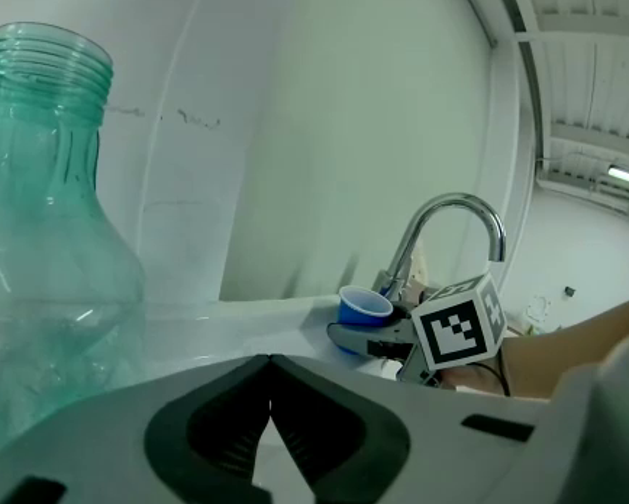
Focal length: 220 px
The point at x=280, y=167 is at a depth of 15 in.
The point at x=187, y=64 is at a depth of 6 in.
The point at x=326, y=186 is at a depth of 18 in.
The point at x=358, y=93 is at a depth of 18 in.
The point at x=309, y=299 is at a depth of 13 in.
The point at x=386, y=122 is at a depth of 21 in.
